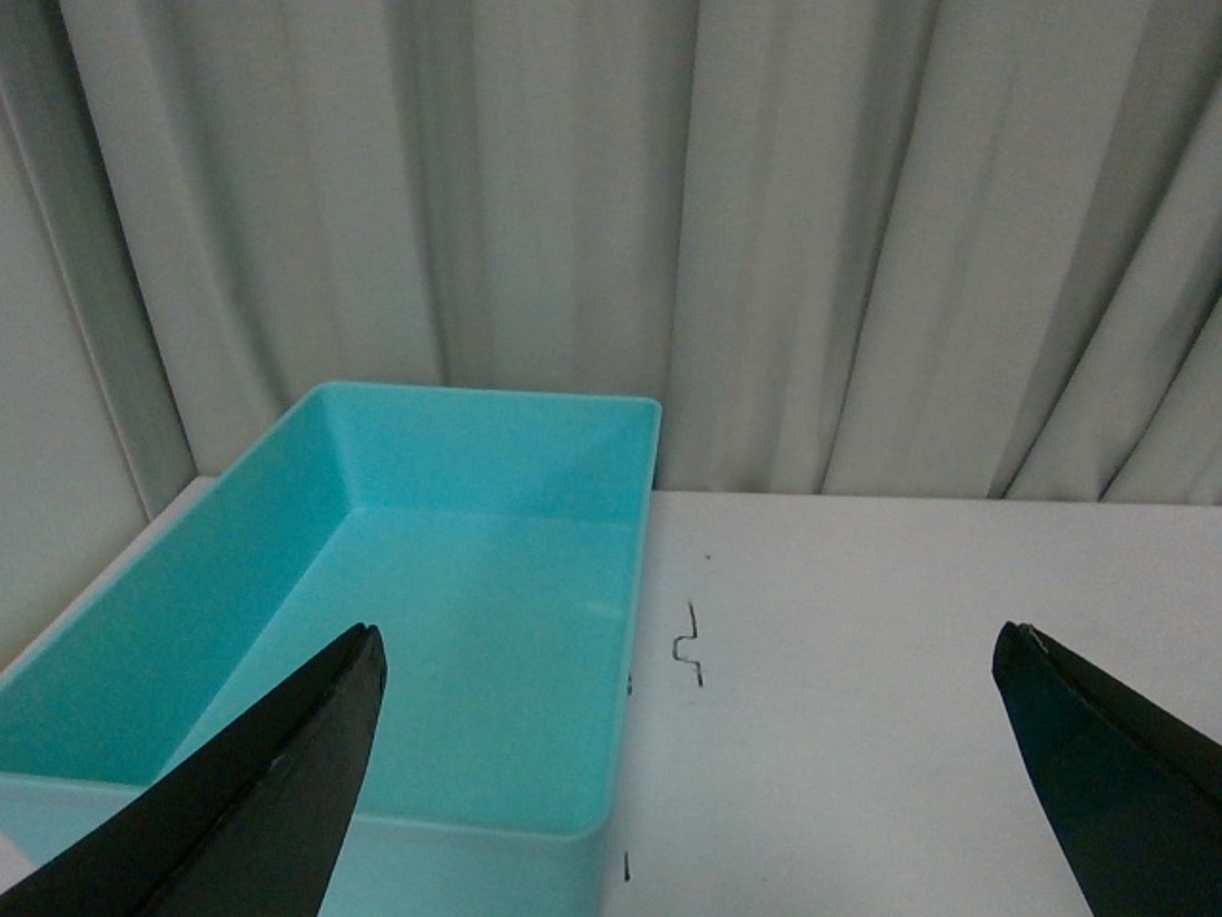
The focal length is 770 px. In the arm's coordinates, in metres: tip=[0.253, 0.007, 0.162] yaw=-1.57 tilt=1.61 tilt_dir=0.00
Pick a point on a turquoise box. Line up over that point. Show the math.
Turquoise box: at (480, 612)
Going straight down, the gripper lands: below the image
Error right in the image ≈ -0.084 m
Error up in the image ≈ 0.306 m
Image right, in the arm's axes = (cos(yaw), sin(yaw)) = (cos(-1.57), sin(-1.57)) = (0.001, -1.000)
Image up, in the arm's axes = (-sin(yaw), cos(yaw)) = (1.000, 0.001)
Move = error right * image right + error up * image up = -0.084 * (0.001, -1.000) + 0.306 * (1.000, 0.001) = (0.306, 0.084) m
Goal = tip + move = (0.253, 0.007) + (0.306, 0.084) = (0.559, 0.091) m
Distance to move = sqrt(0.306^2 + 0.084^2) = 0.317 m
Lined up to begin with (within 0.02 m)? 0.317 >= 0.02, so no
